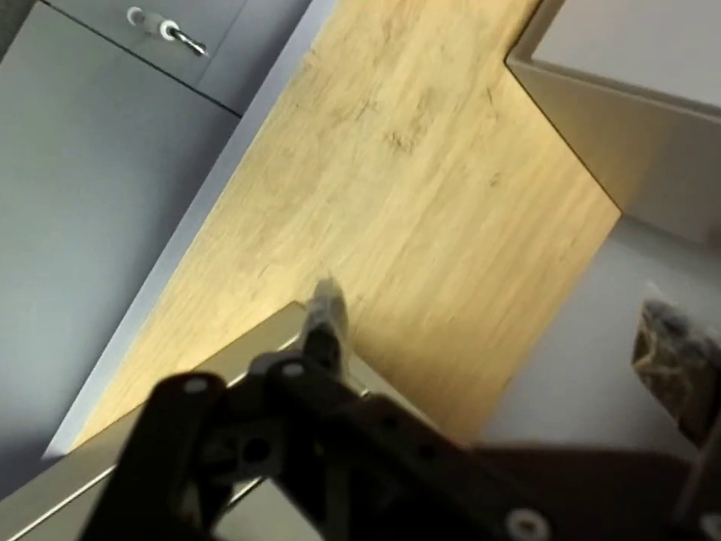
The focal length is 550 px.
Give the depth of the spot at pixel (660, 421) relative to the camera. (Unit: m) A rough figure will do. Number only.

0.71

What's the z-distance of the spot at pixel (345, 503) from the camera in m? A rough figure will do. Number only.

0.10

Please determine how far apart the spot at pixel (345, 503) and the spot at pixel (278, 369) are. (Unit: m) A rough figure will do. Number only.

0.03

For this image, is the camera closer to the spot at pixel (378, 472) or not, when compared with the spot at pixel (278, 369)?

yes

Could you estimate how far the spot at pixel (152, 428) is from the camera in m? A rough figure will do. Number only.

0.10

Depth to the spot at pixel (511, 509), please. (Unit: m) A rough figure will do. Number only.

0.07

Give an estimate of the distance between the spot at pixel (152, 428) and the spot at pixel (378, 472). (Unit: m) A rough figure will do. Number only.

0.04

